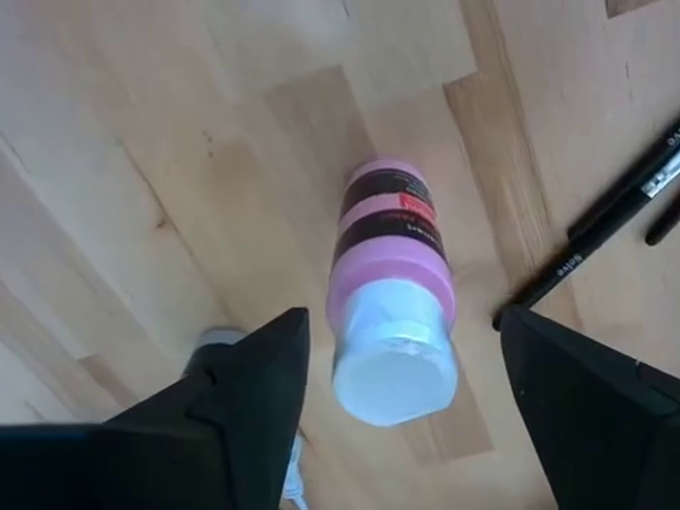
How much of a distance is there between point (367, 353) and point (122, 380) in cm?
19.7

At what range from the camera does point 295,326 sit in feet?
0.306

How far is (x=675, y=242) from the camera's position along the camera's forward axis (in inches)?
7.09

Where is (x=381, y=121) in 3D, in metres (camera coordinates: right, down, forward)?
(0.015, -0.049, 0.166)

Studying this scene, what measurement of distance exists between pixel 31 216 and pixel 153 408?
0.567 ft

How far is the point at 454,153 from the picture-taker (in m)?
0.170

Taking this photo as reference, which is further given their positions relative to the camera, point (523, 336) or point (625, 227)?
point (625, 227)

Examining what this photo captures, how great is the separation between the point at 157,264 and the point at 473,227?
0.445 ft

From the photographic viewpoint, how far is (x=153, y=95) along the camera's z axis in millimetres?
169

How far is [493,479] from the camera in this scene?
0.264 m

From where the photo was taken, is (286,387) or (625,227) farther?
(625,227)

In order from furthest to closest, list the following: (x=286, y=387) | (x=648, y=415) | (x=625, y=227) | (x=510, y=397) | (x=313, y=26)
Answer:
(x=510, y=397), (x=625, y=227), (x=313, y=26), (x=286, y=387), (x=648, y=415)

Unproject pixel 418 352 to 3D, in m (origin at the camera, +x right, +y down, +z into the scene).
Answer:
(0.015, 0.019, 0.088)

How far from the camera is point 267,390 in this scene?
2.89 inches

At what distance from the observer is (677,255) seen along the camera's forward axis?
183 mm

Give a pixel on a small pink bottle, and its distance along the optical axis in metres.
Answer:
(390, 305), 0.097 metres

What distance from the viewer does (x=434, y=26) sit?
149mm
